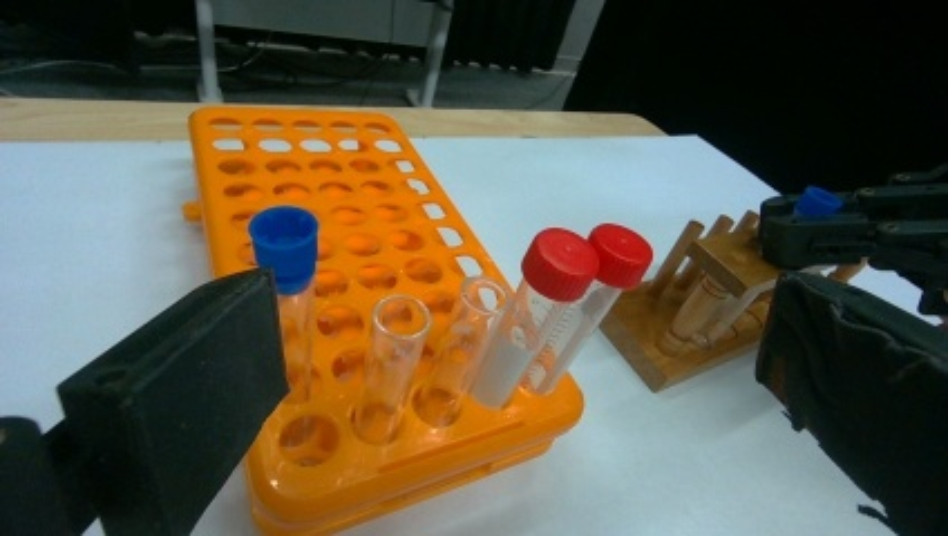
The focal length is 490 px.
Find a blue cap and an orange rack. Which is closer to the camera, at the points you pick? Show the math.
Blue cap: at (285, 226), depth ~ 12.4 cm
Orange rack: at (325, 161), depth ~ 27.5 cm
Depths: 12.4 < 27.5
Closer: blue cap
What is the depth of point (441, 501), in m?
0.198
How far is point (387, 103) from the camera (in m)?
1.890
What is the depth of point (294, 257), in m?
0.118
